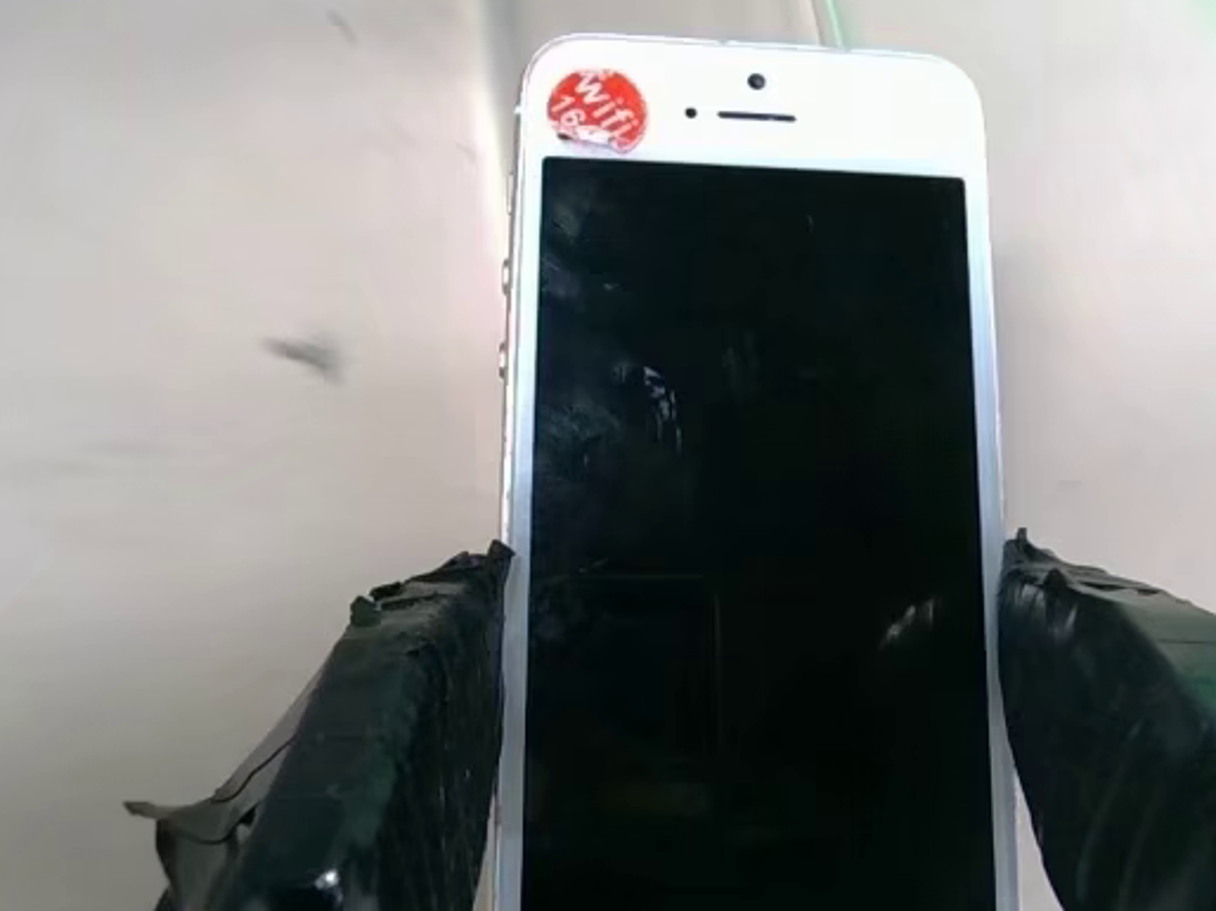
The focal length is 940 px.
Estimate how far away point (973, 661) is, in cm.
9.6
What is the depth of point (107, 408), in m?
0.105
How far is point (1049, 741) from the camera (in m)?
0.086
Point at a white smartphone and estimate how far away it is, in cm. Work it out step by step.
Position in the image: (748, 543)
Opposite edges: (512, 559), (1001, 559)
Size in pixels = 1001 - 512 = 489 px
True size: about 5.1 cm
Depth = focal length * true size / size in pixels = 940 * 5.1 / 489 = 9.8 cm
